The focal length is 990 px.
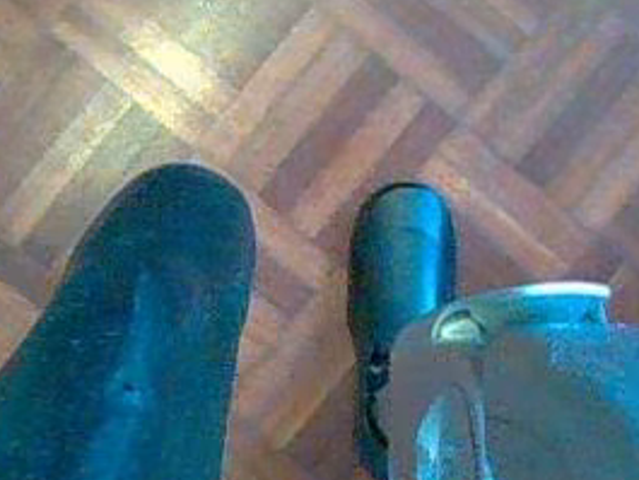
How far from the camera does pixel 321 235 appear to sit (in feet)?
2.207

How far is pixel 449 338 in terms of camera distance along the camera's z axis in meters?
0.354

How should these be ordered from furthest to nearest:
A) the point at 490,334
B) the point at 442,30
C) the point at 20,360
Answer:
1. the point at 442,30
2. the point at 490,334
3. the point at 20,360

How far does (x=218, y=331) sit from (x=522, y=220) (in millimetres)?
606

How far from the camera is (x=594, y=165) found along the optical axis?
0.665m

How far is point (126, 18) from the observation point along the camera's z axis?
662 millimetres

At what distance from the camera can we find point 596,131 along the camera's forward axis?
26.08 inches

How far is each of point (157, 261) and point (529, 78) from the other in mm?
613

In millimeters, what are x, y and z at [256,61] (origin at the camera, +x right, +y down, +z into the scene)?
(-41, -121, 662)

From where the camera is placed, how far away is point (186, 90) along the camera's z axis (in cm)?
66.5

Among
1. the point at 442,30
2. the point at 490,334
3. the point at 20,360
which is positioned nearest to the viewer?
the point at 20,360

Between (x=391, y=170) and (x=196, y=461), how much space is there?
23.60 inches

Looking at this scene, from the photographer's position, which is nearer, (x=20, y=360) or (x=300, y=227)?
(x=20, y=360)

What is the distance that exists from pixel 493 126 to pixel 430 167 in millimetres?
52

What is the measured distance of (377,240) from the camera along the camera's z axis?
646 mm

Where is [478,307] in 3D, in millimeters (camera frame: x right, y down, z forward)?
(59, 24, 354)

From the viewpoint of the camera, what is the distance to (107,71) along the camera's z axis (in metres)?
0.666

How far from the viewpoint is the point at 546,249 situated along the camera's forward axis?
2.207 feet

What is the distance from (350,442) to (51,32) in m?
0.345

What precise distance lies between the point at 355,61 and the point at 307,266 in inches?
5.66

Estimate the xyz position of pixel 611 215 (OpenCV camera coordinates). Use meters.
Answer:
(0.205, -0.016, 0.669)
